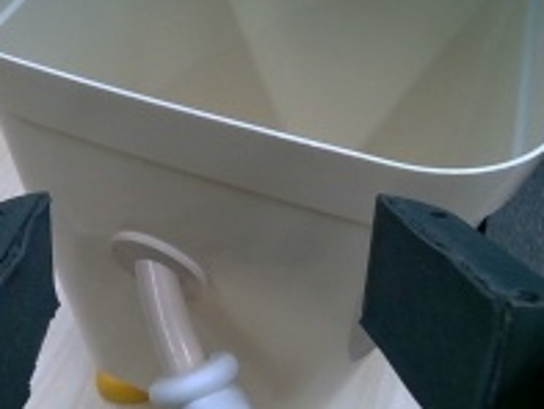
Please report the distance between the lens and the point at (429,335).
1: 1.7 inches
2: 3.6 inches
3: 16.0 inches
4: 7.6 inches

2

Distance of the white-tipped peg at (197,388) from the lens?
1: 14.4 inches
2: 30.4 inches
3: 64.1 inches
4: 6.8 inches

4

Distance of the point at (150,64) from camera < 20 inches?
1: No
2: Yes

2

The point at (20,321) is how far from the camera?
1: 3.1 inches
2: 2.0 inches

1

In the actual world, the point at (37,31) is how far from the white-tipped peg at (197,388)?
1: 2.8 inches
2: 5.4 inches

2

